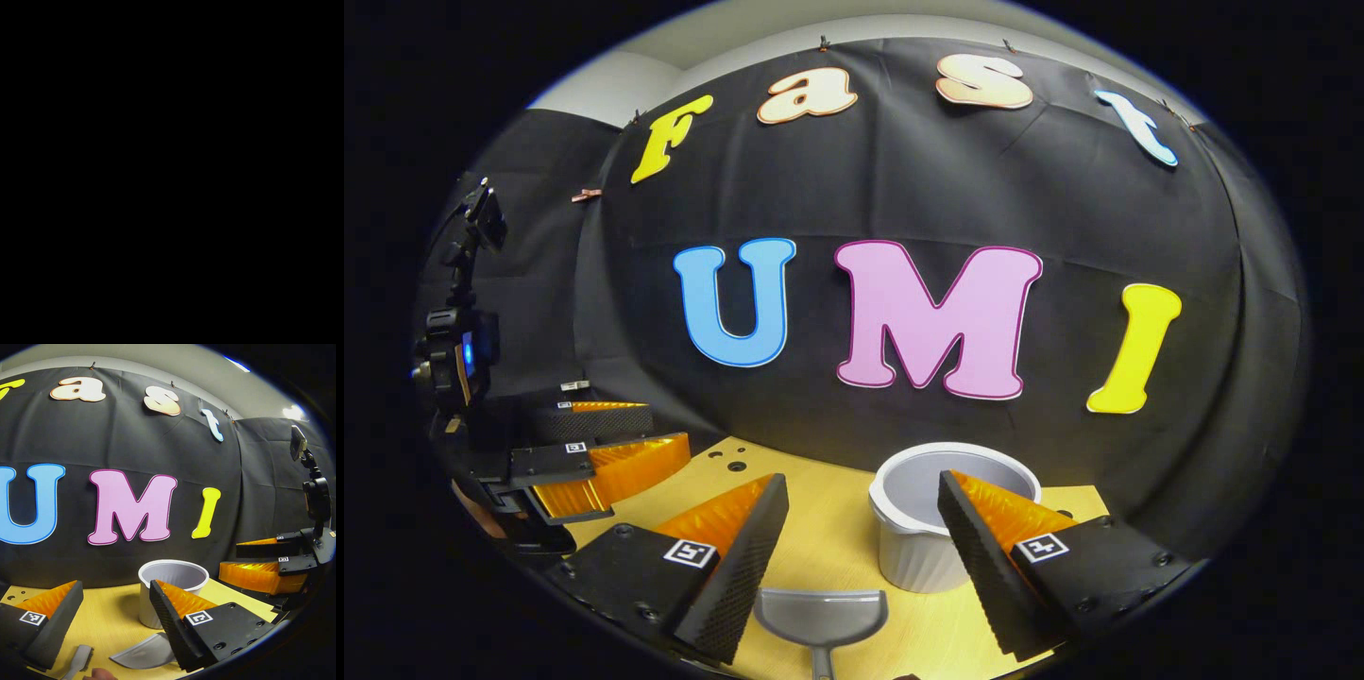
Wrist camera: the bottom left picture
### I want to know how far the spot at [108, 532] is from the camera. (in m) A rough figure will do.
0.49

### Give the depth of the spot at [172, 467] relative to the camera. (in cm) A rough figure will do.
61

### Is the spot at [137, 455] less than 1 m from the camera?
yep

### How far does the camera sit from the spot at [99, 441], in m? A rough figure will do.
0.41

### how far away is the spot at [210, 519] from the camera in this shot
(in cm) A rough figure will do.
80

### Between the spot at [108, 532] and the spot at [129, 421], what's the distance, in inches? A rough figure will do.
19

